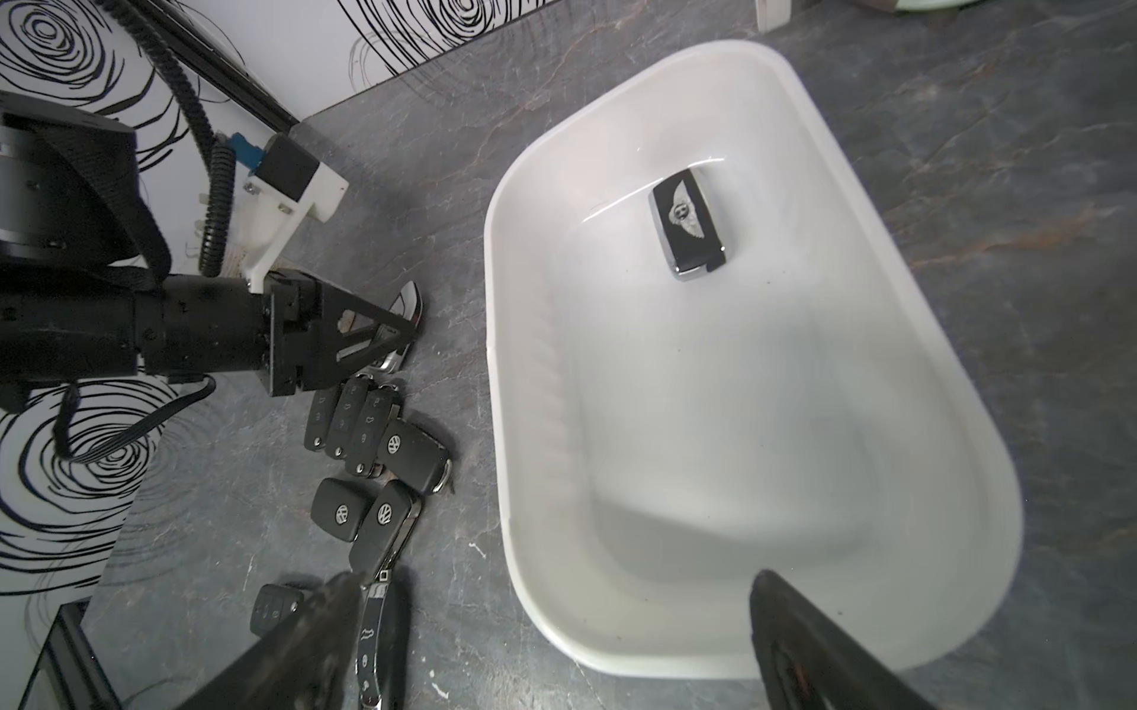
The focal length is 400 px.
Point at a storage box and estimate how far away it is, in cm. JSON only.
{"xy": [540, 400], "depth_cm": 22.4}
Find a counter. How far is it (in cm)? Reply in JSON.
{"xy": [1015, 184], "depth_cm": 17.2}
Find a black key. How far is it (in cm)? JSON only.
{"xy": [689, 231], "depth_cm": 21.8}
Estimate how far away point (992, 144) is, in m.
0.181
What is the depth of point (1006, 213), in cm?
17.1
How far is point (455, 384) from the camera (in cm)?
30.1
